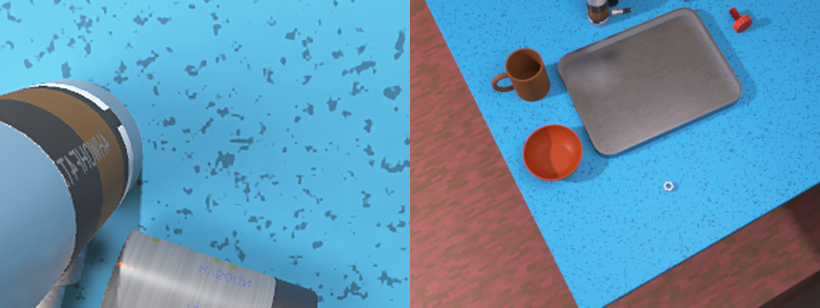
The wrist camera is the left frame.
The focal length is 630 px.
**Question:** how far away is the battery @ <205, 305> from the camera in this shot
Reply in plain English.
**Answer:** Seen from the camera, the battery @ <205, 305> lies at a depth of 17.8 cm.

